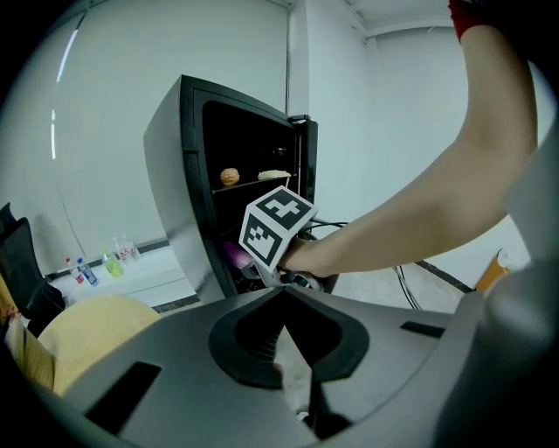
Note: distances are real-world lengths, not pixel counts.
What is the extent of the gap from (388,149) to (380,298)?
157.6 cm

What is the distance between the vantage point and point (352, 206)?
1482 mm

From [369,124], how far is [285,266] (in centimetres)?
183.6

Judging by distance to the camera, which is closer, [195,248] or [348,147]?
[195,248]

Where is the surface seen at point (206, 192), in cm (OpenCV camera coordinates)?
(-11.5, -4.5, 18.5)

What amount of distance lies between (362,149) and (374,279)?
54.06 inches

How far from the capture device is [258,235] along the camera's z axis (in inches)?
6.07

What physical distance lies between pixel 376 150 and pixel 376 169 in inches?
9.30

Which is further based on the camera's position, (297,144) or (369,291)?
(369,291)

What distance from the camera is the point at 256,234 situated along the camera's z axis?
155 mm

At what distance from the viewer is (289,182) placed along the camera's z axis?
0.441m

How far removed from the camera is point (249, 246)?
0.170 meters

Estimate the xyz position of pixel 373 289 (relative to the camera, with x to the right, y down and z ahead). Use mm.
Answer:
(829, 605, 982)

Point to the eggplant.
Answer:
[233, 256]

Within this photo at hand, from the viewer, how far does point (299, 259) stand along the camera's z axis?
0.171 metres

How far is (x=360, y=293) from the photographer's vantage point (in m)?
0.962

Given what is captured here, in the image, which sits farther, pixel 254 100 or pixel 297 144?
pixel 297 144

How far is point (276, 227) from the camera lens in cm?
13.6
